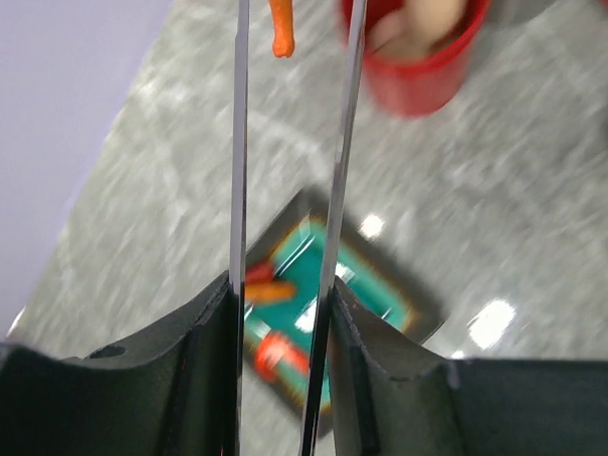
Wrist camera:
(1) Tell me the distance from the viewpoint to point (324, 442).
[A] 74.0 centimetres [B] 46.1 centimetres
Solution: [B]
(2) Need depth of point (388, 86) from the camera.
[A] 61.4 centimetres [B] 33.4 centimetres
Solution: [B]
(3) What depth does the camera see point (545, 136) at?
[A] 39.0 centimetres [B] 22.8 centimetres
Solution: [A]
